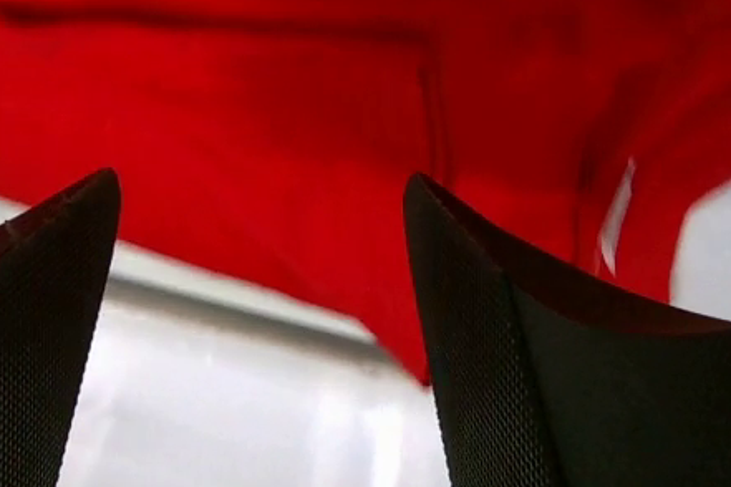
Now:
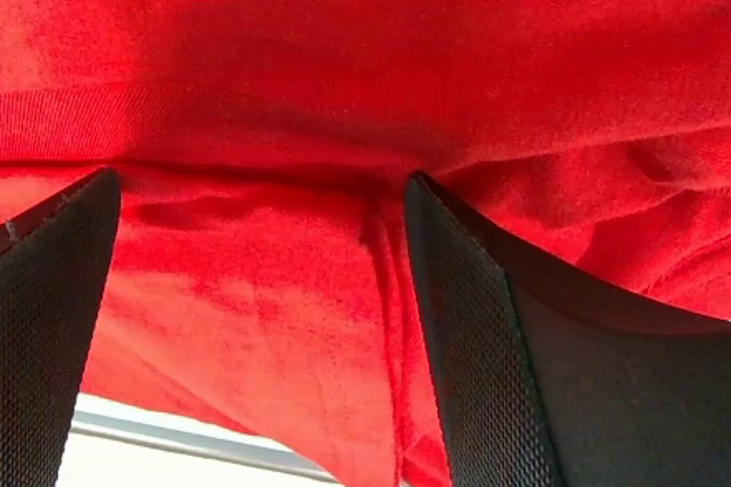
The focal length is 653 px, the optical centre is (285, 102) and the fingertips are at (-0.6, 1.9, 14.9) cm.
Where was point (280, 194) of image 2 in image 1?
[338, 49]
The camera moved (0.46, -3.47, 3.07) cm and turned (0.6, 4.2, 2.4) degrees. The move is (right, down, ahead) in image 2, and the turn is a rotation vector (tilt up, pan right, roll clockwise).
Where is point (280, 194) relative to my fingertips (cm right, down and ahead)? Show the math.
Same point in image 1: (338, 49)
Lens distortion: small
Without the rotation = (338, 49) rotated by (-0.6, -4.2, -2.4) degrees = (288, 55)
Shift in y = 55 - 194 = -139 px
Pixels from centre = 55 - 102 = -47 px
Depth = (focal length * move down - pixels from centre * move ahead) / shift = (653 * (-3.47) - (-47) * 3.07) / (-139) = (-2265.91 - (-144.29)) / (-139) = -2121.62 / (-139) = 15.3 cm
Right of the camera = (x - centre x) * depth / focal length = (280 - 285) * 15.3 / 653 = -0.1 cm
Down from the camera = (y - centre y) * depth / focal length = (194 - 102) * 15.3 / 653 = 2.2 cm
Offset = (right, down, depth) - fingertips = (-0.1, 2.2, 15.3) - (-0.6, 1.9, 14.9) = (0.5, 0.3, 0.4) cm
Between the fingers? yes
